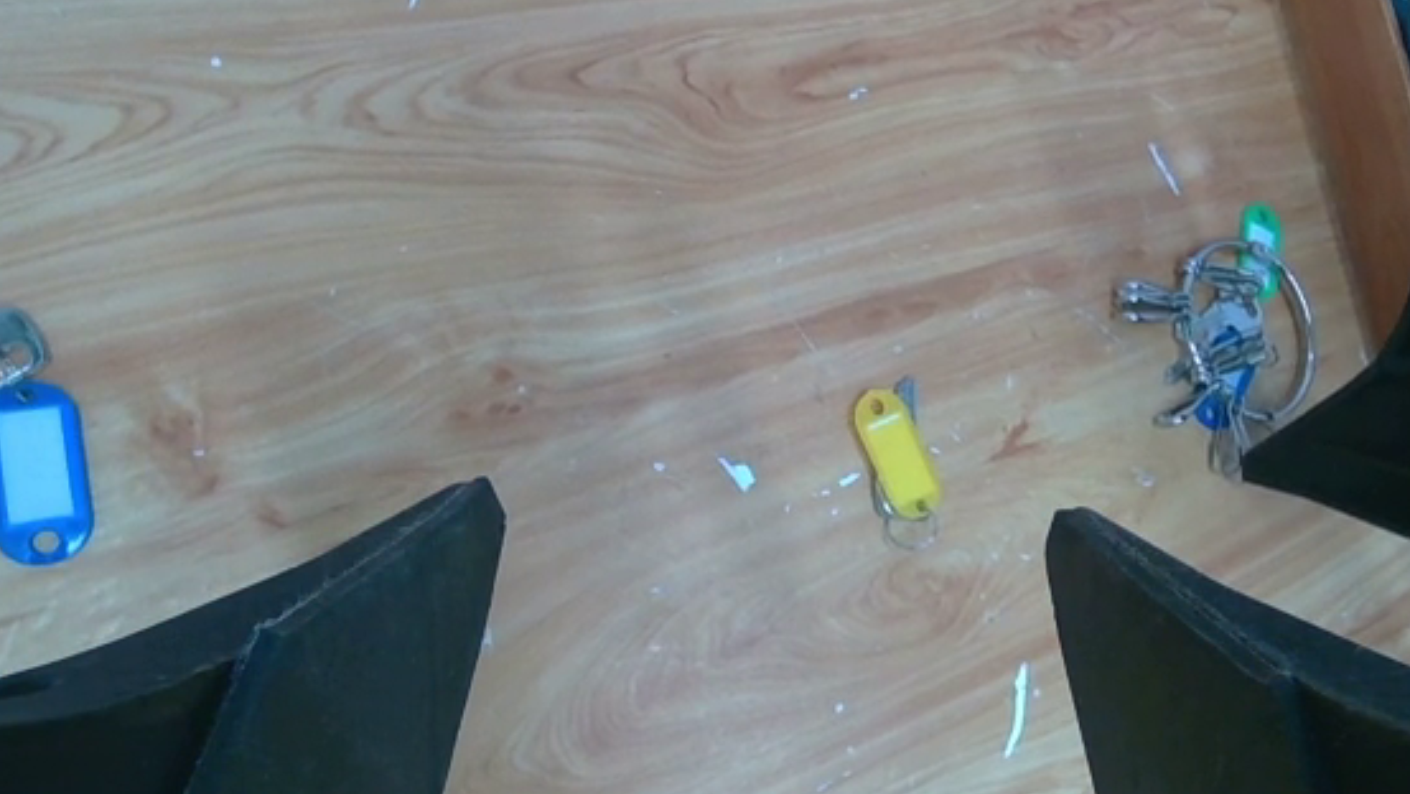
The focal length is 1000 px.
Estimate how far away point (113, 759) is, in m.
0.064
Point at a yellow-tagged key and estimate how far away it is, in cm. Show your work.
Location: (889, 433)
Edge pixels: (870, 391), (924, 517)
Size in the image = sqrt((924 - 870)^2 + (517 - 391)^2) = 137 px
Actual size: about 5.0 cm
Distance = focal length * actual size / size in the image = 1000 * 5.0 / 137 = 36.5 cm
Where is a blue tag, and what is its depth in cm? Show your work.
Location: (34, 466)
Edge pixels: (23, 383), (48, 564)
Size in the image = sqrt((48 - 23)^2 + (564 - 383)^2) = 183 px
Actual size: about 4.9 cm
Distance = focal length * actual size / size in the image = 1000 * 4.9 / 183 = 26.8 cm
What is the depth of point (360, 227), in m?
0.308
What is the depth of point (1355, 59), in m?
0.475
